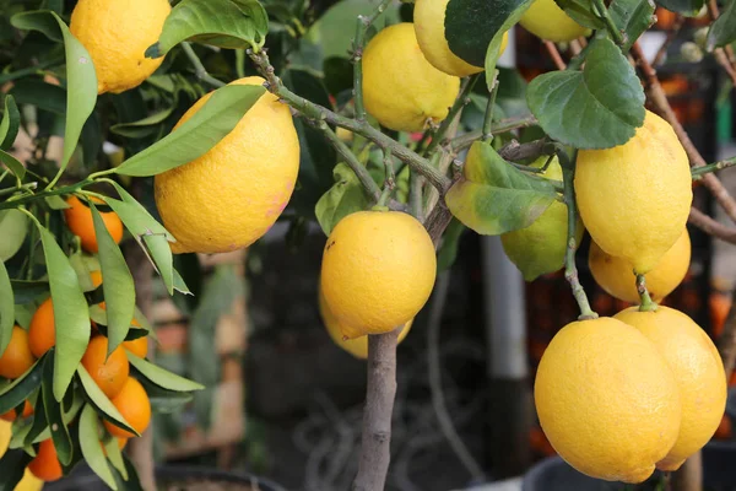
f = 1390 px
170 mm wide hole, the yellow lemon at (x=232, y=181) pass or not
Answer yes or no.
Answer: Yes
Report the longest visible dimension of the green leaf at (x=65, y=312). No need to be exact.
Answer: It's 94 mm long.
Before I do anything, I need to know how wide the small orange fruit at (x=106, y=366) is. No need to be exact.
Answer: I'd put it at 25 mm.
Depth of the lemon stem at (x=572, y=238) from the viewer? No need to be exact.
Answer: It's 726 mm away.
